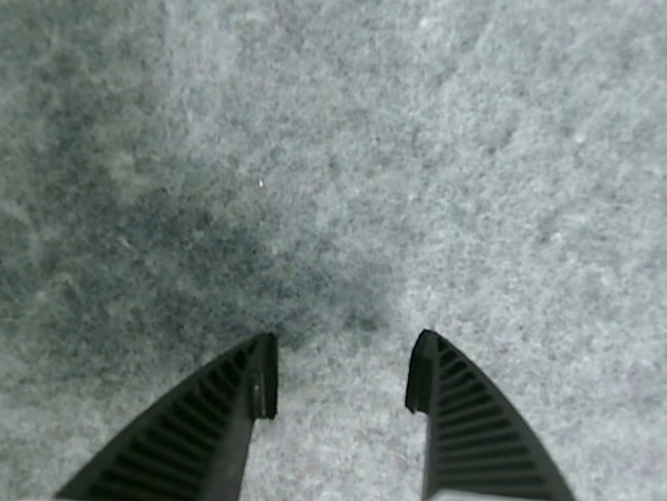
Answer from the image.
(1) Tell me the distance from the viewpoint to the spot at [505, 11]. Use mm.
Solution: ~140 millimeters
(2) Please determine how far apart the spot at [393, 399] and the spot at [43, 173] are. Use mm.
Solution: ~108 millimeters
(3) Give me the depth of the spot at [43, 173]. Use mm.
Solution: ~136 millimeters
